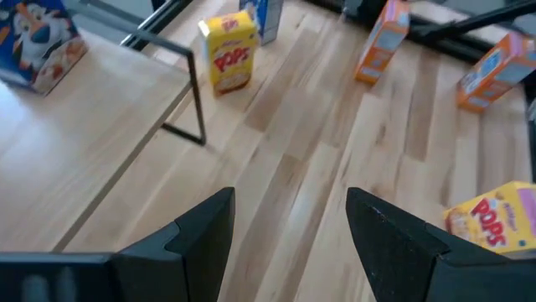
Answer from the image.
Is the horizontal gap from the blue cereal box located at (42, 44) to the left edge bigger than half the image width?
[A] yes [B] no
B
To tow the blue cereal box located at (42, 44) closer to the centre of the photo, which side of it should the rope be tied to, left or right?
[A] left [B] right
B
